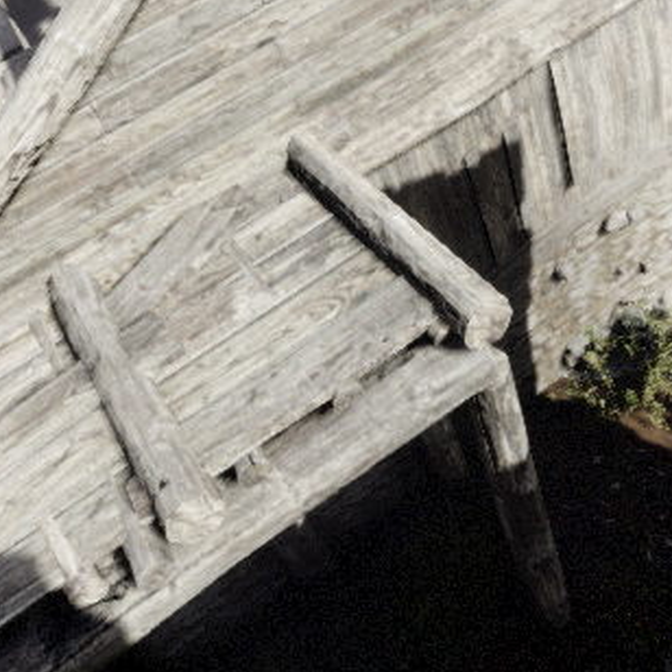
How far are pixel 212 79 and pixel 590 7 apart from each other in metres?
3.88

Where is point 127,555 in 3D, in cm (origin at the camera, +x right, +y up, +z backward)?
(-131, -133, -454)

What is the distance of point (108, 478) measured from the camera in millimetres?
4756

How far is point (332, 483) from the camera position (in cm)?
494

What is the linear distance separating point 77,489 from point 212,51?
324 centimetres

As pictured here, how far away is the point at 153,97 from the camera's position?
4952mm

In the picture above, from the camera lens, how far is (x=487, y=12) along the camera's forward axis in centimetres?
609

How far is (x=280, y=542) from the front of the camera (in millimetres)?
8496

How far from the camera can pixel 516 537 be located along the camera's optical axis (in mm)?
6934

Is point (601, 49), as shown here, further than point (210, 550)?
Yes

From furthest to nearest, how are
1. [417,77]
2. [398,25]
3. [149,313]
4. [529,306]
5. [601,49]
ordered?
[529,306] → [601,49] → [417,77] → [398,25] → [149,313]

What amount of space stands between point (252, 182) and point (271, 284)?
1.05m

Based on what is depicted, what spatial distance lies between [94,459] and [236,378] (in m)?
1.08

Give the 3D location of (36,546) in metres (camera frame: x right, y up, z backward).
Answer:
(-1.93, -1.32, -4.62)

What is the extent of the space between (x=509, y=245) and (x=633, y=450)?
3393 millimetres

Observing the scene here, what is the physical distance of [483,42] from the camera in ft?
20.5

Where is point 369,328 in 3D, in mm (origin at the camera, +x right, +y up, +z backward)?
(223, 77, -4909)

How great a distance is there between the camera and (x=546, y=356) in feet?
32.2

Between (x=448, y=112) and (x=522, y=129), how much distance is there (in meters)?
1.14

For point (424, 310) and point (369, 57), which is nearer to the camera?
point (424, 310)

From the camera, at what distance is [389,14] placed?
5.61 meters

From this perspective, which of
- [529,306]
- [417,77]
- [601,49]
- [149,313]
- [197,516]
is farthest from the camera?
[529,306]

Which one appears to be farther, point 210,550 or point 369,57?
point 369,57
